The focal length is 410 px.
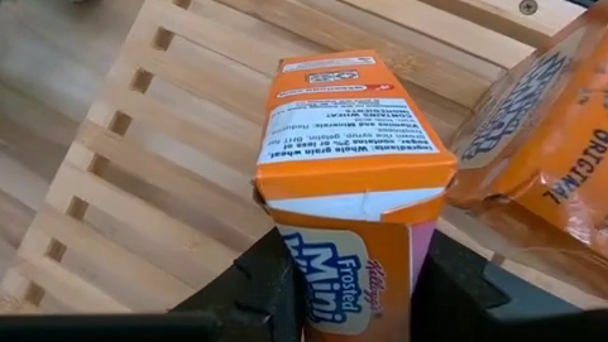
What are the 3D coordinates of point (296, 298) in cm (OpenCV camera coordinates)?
(-0.1, 2.4, 7.9)

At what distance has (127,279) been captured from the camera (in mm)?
231

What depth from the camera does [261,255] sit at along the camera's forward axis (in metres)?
0.078

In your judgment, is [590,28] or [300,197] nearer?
[300,197]

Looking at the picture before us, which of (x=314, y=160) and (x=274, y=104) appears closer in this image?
(x=314, y=160)

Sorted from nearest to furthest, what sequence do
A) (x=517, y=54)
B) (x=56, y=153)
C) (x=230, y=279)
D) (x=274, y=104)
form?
(x=230, y=279)
(x=274, y=104)
(x=517, y=54)
(x=56, y=153)

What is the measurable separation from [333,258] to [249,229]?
0.155m

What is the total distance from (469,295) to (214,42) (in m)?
0.206

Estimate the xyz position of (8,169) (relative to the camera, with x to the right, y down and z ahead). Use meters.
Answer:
(-0.311, -0.002, 0.435)

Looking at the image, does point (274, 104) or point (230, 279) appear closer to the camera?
point (230, 279)

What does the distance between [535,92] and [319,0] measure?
0.148 metres

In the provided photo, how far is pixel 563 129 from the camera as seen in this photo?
0.089m

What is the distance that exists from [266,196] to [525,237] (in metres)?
0.070

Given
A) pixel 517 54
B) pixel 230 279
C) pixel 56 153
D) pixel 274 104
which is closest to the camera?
pixel 230 279

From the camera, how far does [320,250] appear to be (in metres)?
0.072

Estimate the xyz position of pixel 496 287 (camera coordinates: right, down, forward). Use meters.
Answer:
(0.031, 0.019, 0.066)

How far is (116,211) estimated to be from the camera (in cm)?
23.6

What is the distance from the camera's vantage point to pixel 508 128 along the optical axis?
0.363 feet

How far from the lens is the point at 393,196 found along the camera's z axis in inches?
2.68

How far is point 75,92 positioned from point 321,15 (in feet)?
1.057

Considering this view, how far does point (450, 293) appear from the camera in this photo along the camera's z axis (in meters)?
0.069

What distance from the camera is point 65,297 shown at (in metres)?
0.235
